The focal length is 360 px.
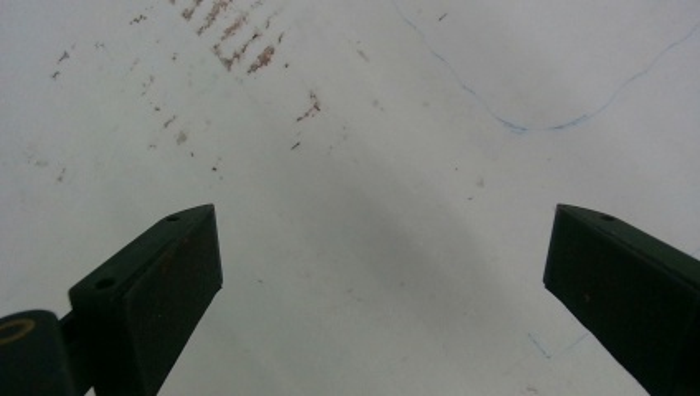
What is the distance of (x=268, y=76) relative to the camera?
0.170 meters

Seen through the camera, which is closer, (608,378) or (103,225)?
(608,378)

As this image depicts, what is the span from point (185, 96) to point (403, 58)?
10.6 cm

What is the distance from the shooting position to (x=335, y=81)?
166 millimetres

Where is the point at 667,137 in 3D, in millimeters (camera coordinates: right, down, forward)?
(136, -25, 152)

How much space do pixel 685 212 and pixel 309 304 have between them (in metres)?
0.169

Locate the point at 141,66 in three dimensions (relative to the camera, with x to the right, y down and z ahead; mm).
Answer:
(-103, -65, 177)

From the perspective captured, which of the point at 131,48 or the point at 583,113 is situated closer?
the point at 583,113

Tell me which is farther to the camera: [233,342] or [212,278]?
[233,342]

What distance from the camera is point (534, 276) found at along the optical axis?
0.159m

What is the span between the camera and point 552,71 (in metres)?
0.156

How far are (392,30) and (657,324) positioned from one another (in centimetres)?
14.5

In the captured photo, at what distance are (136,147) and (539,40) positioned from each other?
0.196 meters

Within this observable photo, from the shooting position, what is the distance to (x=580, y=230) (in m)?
0.081

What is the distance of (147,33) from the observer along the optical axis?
176 mm

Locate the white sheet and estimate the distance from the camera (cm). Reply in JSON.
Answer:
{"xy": [372, 124], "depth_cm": 16.5}

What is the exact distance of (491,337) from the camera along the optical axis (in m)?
0.161

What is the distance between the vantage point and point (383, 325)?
16.6 cm
